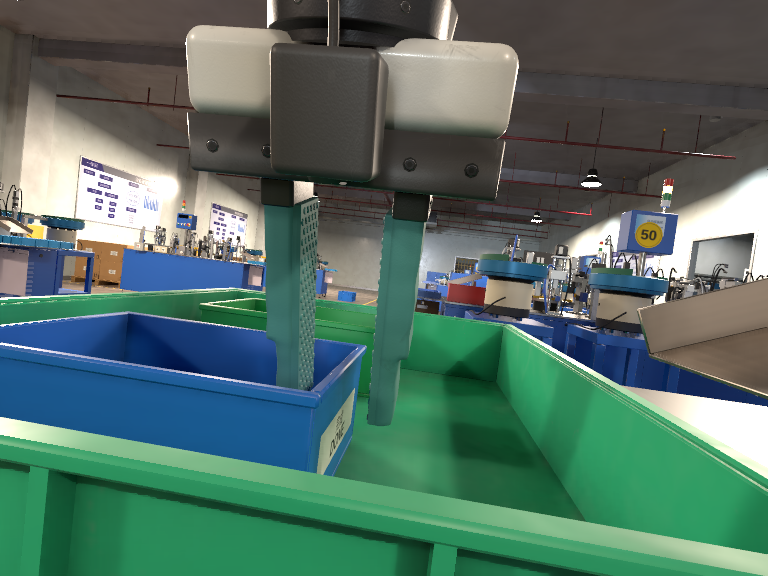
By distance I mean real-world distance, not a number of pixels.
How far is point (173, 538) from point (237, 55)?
0.453 ft

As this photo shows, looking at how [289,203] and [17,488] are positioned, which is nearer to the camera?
[17,488]

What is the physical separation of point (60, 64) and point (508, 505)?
961.3 cm

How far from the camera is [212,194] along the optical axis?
13.20 m

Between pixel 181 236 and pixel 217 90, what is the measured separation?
42.840 feet

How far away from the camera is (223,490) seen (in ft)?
0.24

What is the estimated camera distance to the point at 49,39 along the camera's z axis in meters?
6.78

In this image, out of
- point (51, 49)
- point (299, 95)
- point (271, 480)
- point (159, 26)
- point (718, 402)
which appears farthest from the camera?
point (51, 49)

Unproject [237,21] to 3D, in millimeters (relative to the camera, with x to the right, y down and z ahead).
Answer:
(-1984, -3610, 5605)

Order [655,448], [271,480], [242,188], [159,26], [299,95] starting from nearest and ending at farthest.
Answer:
[271,480], [299,95], [655,448], [159,26], [242,188]

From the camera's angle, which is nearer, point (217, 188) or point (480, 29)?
point (480, 29)

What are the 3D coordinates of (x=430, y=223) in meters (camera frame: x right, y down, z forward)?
(1.867, -2.590, 16.614)

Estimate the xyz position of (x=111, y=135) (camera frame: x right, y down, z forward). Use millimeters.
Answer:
(-5890, -3296, 8944)

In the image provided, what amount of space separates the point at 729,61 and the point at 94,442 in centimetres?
725.5

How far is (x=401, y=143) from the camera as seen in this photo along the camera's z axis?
138mm

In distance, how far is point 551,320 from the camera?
2.24 metres

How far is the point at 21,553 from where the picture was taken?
0.09 metres

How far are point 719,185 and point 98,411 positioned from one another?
31.847 ft

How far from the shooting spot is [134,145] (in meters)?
9.64

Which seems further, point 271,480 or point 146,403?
point 146,403

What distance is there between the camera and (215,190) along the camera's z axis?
13.35 m

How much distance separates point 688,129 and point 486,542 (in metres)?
9.32

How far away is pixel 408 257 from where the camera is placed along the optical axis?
16.2 cm
